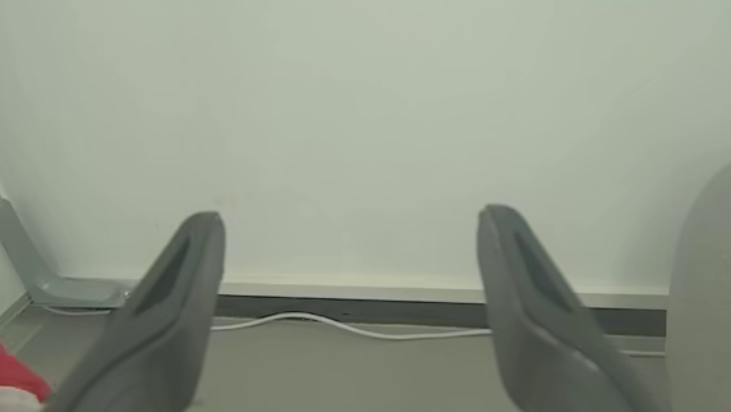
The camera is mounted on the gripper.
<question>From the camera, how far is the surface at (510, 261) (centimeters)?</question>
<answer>9.5 centimeters.</answer>
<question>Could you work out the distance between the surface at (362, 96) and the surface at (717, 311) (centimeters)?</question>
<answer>45.7 centimeters.</answer>
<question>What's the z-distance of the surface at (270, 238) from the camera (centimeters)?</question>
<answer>94.5 centimeters.</answer>
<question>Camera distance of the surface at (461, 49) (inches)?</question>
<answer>28.0 inches.</answer>
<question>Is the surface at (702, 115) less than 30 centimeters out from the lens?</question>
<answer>No.</answer>
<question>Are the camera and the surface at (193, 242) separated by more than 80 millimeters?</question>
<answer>Yes.</answer>
